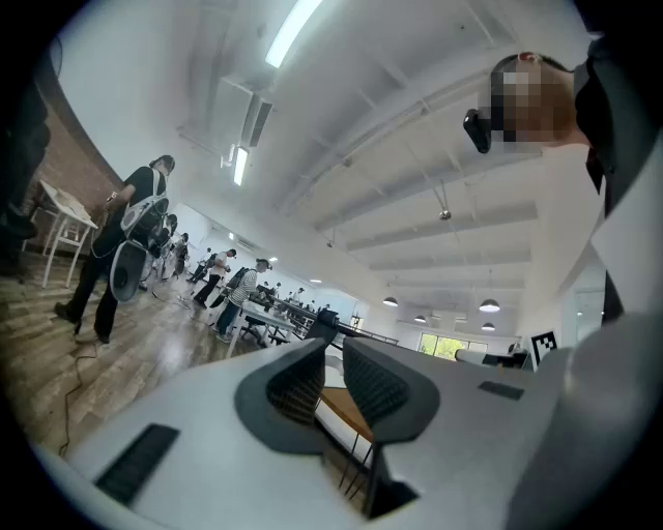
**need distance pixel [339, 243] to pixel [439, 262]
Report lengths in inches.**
About 132.7 in.

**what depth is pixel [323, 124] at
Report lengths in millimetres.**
The camera is 1930 mm from pixel [323, 124].

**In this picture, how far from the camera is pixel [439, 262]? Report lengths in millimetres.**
4223 mm.

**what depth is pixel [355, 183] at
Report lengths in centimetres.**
Maybe 298.6 cm.

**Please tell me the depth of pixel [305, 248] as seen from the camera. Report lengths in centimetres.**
Pixel [305, 248] sits about 508.2 cm away.

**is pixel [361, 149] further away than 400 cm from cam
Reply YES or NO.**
NO

